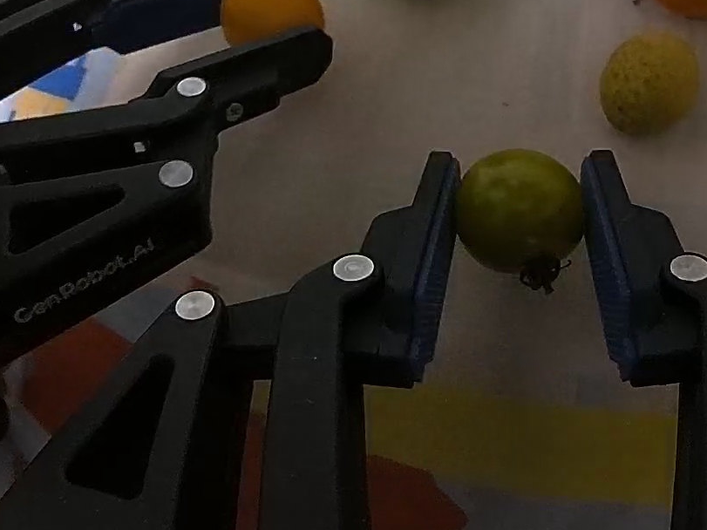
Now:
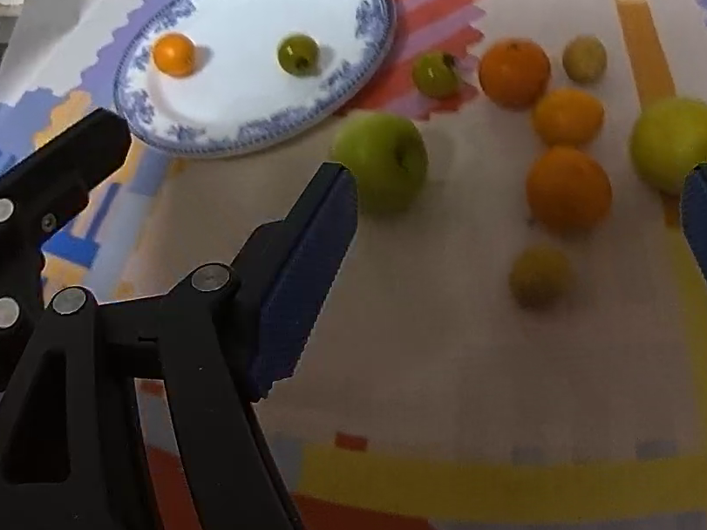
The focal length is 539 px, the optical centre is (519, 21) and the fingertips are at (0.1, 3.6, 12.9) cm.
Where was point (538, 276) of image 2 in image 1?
[646, 86]
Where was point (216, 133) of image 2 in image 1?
out of view
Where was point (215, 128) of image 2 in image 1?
out of view
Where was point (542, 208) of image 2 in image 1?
out of view
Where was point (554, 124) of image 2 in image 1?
out of view
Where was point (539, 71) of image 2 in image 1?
out of view
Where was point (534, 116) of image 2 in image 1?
out of view
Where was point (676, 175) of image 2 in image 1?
out of view
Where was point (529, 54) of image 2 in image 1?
out of view
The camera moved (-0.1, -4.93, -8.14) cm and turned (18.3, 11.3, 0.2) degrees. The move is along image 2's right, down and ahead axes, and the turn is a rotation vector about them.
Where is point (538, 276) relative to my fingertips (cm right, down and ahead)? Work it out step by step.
In image 1: (646, 86)
Lens distortion: too large to triangulate
Depth by eye ≈ 20.3 cm
Right of the camera ≈ 0.8 cm
Down from the camera ≈ 10.4 cm
From the fingertips = (right, down, depth) − fingertips = (0.8, 10.4, 20.3) − (0.1, 3.6, 12.9) = (0.7, 6.8, 7.4) cm
Between the fingers? no
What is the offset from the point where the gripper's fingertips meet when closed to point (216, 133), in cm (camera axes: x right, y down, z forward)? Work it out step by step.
In image 1: out of view, so can't triangulate
Depth by eye ≈ 27.6 cm
Right of the camera ≈ -17.8 cm
Down from the camera ≈ 6.6 cm
From the fingertips = (right, down, depth) − fingertips = (-17.8, 6.6, 27.6) − (0.1, 3.6, 12.9) = (-17.9, 3.0, 14.7) cm
Between the fingers? no
